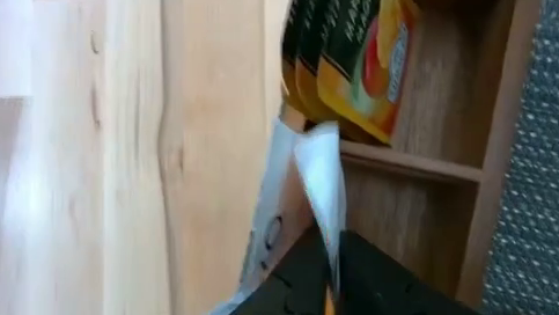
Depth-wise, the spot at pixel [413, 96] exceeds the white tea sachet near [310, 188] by three inches.
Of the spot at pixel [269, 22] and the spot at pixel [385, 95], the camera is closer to the spot at pixel [385, 95].
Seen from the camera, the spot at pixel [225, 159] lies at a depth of seven inches.
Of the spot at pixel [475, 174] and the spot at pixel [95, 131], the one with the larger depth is the spot at pixel [95, 131].
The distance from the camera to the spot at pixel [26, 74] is nine inches.
